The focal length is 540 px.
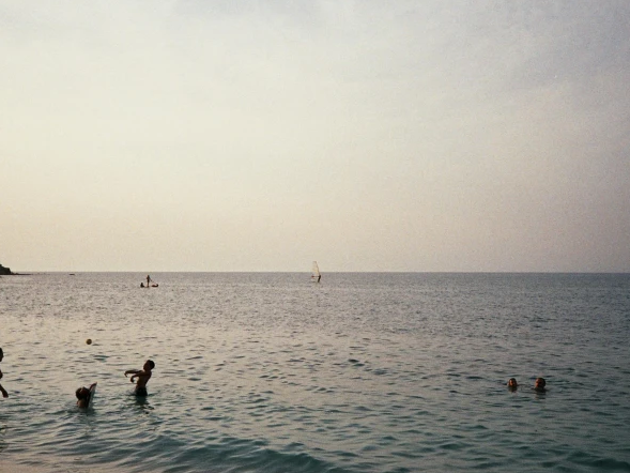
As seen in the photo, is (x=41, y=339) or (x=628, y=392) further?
(x=41, y=339)

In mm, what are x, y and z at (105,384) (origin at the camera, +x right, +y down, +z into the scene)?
(-8887, 6287, 22627)

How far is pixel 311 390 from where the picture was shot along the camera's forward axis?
22.3 m

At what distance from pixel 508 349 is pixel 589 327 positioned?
20.1m

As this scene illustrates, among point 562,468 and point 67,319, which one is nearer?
point 562,468

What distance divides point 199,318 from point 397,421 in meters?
44.8

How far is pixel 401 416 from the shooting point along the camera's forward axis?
18123 mm

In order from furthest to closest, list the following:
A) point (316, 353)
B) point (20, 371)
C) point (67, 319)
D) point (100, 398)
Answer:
point (67, 319), point (316, 353), point (20, 371), point (100, 398)

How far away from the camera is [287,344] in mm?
38337

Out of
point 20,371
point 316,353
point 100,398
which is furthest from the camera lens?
point 316,353

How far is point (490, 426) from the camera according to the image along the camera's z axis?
1724cm

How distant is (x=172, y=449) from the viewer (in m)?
14.1

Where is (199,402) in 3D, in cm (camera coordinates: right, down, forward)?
(-426, 612, 1982)

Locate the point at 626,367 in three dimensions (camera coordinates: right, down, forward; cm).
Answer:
(1649, 697, 2977)

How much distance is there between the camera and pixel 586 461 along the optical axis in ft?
46.4

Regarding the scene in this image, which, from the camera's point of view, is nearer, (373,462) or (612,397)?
(373,462)

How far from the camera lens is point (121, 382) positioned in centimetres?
2315

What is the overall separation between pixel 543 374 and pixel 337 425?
15009mm

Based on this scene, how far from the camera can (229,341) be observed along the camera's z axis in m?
39.1

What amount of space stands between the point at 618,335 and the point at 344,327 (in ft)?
74.1

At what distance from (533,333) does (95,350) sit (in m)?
35.0

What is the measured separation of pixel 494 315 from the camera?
6714 cm

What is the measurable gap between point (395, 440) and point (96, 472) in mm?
7907
